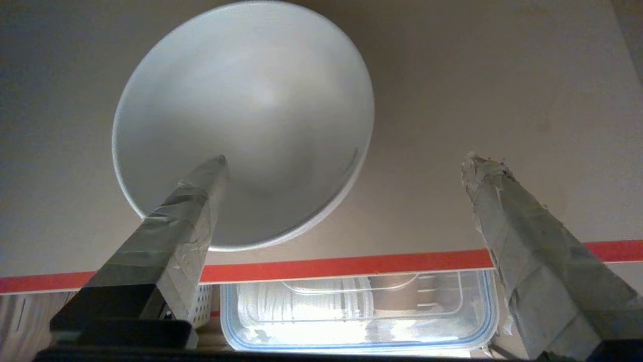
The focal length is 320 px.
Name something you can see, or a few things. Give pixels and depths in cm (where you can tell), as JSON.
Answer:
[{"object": "clear box", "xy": [359, 311]}, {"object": "bowl", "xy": [251, 111], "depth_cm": 19.9}]

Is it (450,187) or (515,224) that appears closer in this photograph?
(515,224)

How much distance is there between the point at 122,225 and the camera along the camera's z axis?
8.23 inches

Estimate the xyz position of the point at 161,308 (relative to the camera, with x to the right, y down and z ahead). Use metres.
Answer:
(-0.037, 0.028, 0.073)

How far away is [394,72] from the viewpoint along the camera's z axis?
21.6 centimetres

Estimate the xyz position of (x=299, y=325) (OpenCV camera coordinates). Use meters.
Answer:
(-0.028, 0.157, 0.362)

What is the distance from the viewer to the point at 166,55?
16.7 centimetres

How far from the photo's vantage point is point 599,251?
0.537ft

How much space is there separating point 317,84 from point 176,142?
82 mm

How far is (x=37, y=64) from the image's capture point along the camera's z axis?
9.90 inches

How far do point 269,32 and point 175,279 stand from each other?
5.73 inches

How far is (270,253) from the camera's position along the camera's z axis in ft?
0.624

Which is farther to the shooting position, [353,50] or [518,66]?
[518,66]

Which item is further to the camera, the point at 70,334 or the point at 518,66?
the point at 518,66

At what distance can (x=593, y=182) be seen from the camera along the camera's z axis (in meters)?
0.177

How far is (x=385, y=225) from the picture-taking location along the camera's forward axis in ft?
0.614

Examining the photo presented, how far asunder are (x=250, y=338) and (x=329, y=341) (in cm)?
9.0

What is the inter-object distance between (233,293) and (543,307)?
35.5cm
